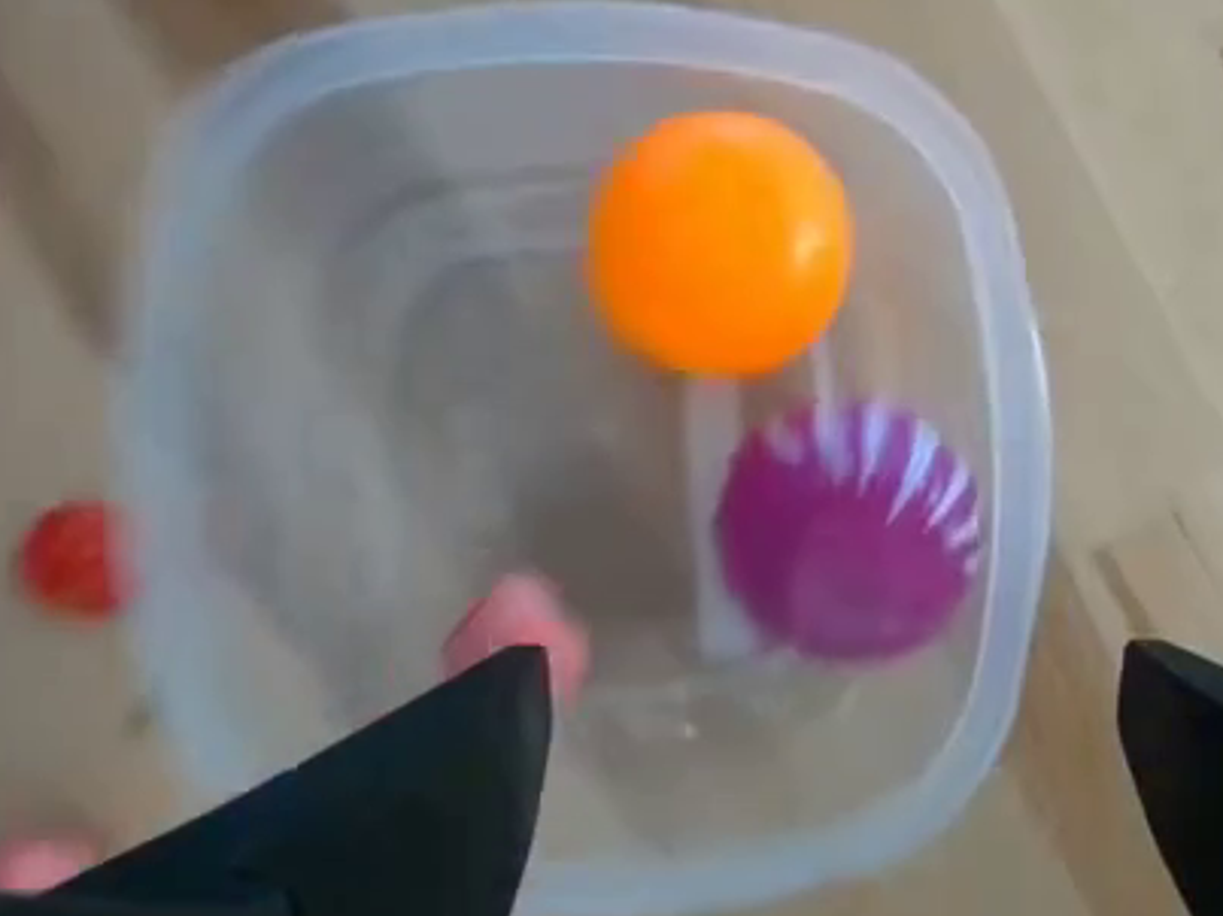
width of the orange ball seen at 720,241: 4.9 centimetres
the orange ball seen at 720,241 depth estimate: 18.0 centimetres
